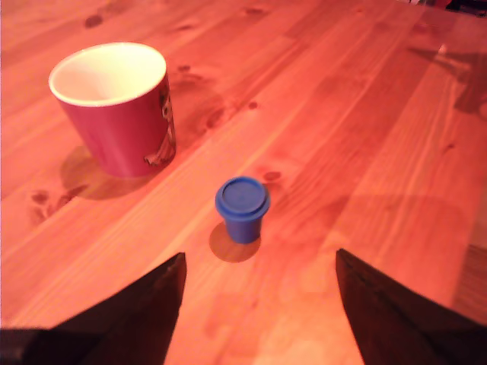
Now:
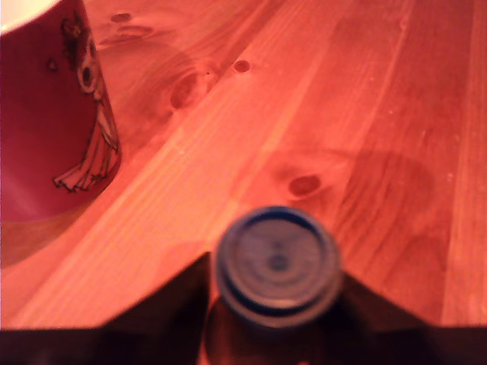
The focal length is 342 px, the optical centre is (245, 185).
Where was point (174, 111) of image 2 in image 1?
[207, 129]
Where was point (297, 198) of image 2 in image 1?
[266, 182]
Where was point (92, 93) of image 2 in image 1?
[167, 118]
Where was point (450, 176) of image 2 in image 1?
[357, 179]
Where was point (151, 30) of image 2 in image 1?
[201, 78]
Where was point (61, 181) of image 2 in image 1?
[146, 159]
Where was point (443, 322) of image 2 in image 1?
[323, 245]
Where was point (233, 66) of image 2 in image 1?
[247, 105]
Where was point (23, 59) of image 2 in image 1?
[143, 104]
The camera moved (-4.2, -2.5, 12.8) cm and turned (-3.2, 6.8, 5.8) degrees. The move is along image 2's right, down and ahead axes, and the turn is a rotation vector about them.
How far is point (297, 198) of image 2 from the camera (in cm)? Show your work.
Match in image 1: (266, 182)
Lens distortion: small
Corrected for the turn = (266, 182) rotated by (3.2, -6.8, -5.8) degrees = (224, 163)
Disparity in x = 224 - 297 = -73 px
Pixels from centre = 224 - 245 = -21 px
Depth = (focal length * move right - pixels from centre * move ahead) / disparity = (342 * (-4.2) - (-21) * 12.8) / (-73) = (-1436.4 - (-268.8)) / (-73) = -1167.6 / (-73) = 16.0 cm
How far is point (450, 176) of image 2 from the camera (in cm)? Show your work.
Match in image 1: (357, 179)
Lens distortion: small
Corrected for the turn = (357, 179) rotated by (3.2, -6.8, -5.8) degrees = (312, 151)
Disparity in x = 312 - 450 = -138 px
Pixels from centre = 312 - 245 = 67 px
Depth = (focal length * move right - pixels from centre * move ahead) / disparity = (342 * (-4.2) - 67 * 12.8) / (-138) = (-1436.4 - 857.6) / (-138) = -2294 / (-138) = 16.6 cm
